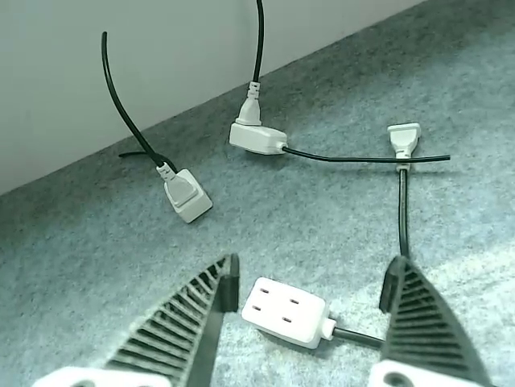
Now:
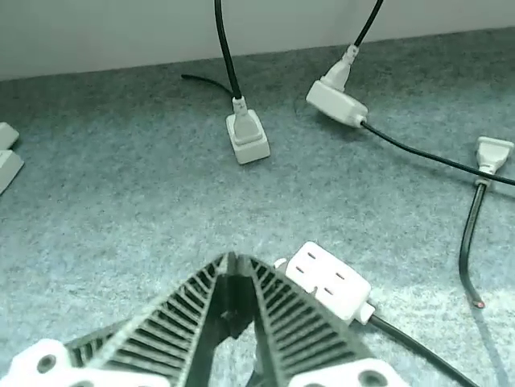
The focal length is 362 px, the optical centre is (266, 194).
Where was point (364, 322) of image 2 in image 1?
[328, 337]
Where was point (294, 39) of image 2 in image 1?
[209, 90]
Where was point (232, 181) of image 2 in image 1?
[185, 241]
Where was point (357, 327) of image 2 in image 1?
[326, 344]
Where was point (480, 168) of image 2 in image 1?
[397, 156]
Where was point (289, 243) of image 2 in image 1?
[248, 284]
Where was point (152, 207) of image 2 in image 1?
[117, 292]
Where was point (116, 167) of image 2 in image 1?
[77, 264]
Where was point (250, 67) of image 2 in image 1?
[178, 127]
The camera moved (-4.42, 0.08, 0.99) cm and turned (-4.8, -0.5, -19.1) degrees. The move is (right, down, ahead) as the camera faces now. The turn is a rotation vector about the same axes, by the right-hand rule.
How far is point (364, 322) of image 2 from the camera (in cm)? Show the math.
Match in image 1: (328, 337)
Lens distortion: small
Corrected for the turn = (328, 337) rotated by (4.8, 0.5, 19.1) degrees = (285, 316)
Disparity in x = 285 - 364 = -79 px
Pixels from centre = 285 - 266 = 19 px
Depth = (focal length * move right - pixels from centre * move ahead) / disparity = (362 * (-4.42) - 19 * 0.99) / (-79) = (-1600.04 - 18.81) / (-79) = -1618.85 / (-79) = 20.5 cm
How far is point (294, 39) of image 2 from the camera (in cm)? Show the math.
Match in image 1: (209, 90)
Lens distortion: small
Corrected for the turn = (209, 90) rotated by (4.8, 0.5, 19.1) degrees = (254, 44)
Disparity in x = 254 - 294 = -40 px
Pixels from centre = 254 - 266 = -12 px
Depth = (focal length * move right - pixels from centre * move ahead) / disparity = (362 * (-4.42) - (-12) * 0.99) / (-40) = (-1600.04 - (-11.88)) / (-40) = -1588.16 / (-40) = 39.7 cm
